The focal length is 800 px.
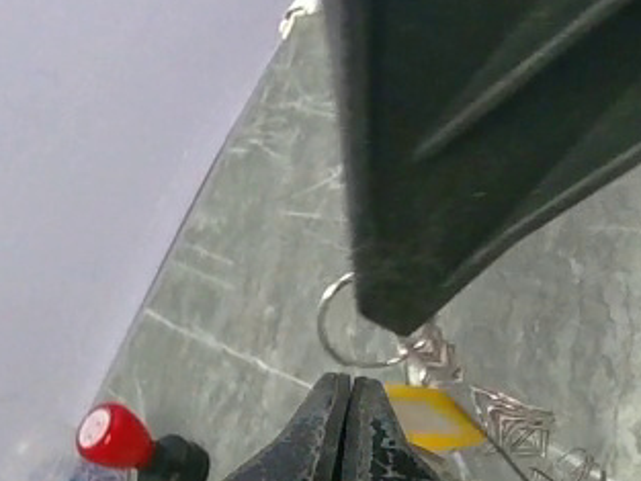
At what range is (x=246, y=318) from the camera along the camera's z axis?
55.6 cm

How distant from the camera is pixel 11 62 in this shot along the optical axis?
1.943ft

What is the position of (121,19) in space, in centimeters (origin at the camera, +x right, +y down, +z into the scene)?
(-15.6, -17.4, 66.4)

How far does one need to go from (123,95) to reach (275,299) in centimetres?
23.1

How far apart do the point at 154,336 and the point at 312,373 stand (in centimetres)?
16.9

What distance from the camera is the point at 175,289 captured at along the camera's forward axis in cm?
63.0

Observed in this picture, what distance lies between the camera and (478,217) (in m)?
0.131

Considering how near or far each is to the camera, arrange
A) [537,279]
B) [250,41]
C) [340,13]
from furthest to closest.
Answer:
[250,41] > [537,279] > [340,13]

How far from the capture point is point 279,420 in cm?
48.0

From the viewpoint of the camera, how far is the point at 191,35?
2.362ft

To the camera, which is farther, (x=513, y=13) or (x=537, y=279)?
(x=537, y=279)

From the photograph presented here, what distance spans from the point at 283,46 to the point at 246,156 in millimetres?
137

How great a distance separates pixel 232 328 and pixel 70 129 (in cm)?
20.4

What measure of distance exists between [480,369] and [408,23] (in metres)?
0.327

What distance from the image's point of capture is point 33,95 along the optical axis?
605 millimetres

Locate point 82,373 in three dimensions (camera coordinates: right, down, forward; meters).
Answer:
(-0.181, 0.103, 0.625)

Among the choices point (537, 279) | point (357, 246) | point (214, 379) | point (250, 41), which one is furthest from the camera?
point (250, 41)

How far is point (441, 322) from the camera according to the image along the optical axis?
17.77 inches

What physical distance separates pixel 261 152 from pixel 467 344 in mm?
304

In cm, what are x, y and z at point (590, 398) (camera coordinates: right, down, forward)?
(12.8, 7.5, 36.7)

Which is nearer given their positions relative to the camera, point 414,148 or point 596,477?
point 414,148

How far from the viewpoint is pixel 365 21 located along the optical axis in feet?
0.342

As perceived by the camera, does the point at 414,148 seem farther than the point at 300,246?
No
